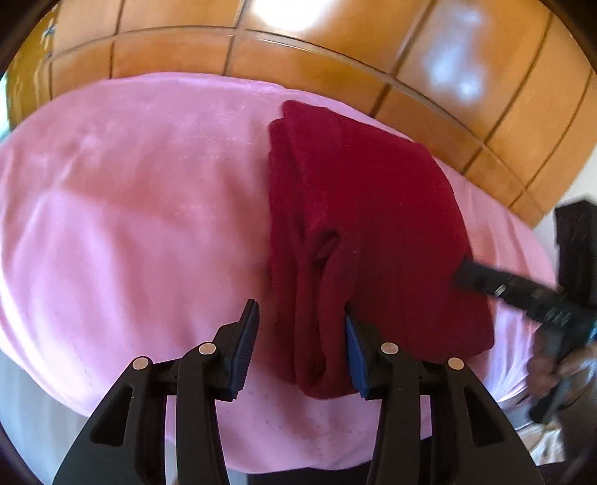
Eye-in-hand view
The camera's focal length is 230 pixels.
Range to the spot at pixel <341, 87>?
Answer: Roughly 18 inches
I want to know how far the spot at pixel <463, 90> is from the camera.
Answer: Roughly 16 inches
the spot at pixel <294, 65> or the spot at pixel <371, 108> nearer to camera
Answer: The spot at pixel <294, 65>
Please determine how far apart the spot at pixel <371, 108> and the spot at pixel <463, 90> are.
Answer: Roughly 12 inches
